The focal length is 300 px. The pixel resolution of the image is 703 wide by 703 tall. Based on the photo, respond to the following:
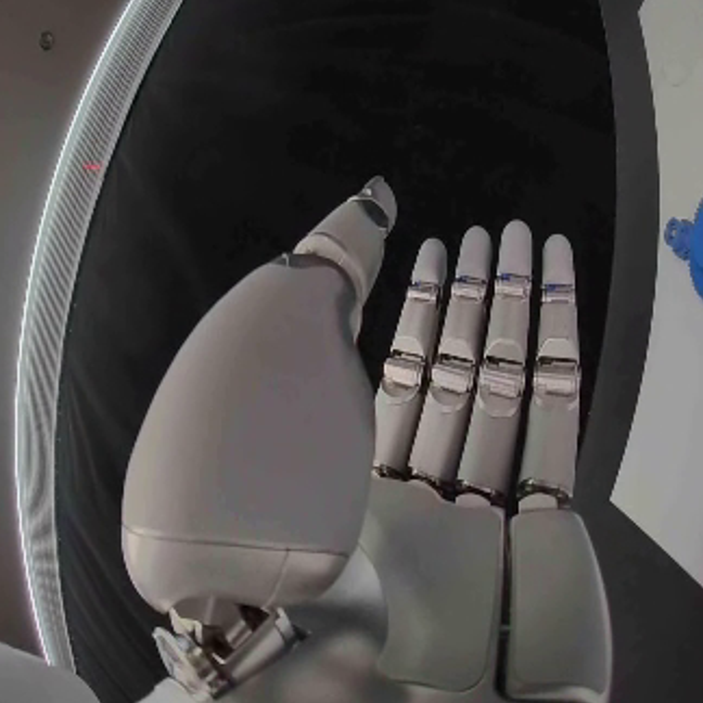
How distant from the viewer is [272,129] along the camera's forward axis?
0.643 metres

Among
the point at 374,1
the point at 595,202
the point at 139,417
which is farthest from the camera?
the point at 139,417

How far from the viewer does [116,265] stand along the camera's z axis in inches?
32.78

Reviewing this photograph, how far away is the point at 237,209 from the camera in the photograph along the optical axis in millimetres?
659

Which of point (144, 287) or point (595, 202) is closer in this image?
point (595, 202)

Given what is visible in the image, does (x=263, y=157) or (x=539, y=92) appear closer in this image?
(x=539, y=92)

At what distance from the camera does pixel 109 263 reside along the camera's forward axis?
0.850 metres

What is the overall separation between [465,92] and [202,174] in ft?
2.321

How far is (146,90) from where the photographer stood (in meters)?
0.877

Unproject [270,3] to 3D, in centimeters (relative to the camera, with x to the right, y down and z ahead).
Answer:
(-27.6, -92.7, 67.9)

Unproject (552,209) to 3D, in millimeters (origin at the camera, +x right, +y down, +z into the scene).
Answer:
(381, -203, 452)

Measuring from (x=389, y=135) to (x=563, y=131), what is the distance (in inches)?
14.77

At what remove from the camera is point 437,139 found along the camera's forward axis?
52.3 cm

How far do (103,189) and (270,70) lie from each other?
35.64 inches

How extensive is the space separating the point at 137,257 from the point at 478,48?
1.087 meters

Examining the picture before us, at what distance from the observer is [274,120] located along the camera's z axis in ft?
2.105

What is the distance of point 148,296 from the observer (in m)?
0.754

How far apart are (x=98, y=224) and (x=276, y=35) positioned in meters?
0.945

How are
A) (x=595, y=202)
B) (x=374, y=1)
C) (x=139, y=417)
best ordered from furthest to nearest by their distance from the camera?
1. (x=139, y=417)
2. (x=374, y=1)
3. (x=595, y=202)

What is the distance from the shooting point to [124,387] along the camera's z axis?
0.778 meters

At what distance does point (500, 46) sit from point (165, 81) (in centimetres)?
119.5

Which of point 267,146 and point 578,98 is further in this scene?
point 267,146

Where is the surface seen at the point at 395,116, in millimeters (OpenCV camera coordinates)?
(99, -406, 550)
